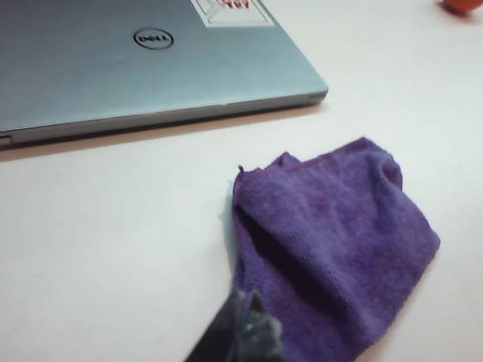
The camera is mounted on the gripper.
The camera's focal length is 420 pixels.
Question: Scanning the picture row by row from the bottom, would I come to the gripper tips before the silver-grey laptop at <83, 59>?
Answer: Yes.

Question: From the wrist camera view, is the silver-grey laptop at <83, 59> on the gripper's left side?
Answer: Yes.

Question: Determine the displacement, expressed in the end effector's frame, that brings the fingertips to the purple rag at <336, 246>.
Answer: 4.6 cm to the right, then 14.5 cm down, then 17.5 cm forward.

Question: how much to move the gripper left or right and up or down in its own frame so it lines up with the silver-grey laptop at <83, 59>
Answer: 18.2 cm to the left, then 4.6 cm down.

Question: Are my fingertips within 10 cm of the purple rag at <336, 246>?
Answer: No.

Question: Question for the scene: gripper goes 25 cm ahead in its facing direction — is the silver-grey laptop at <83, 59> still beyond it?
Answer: Yes.

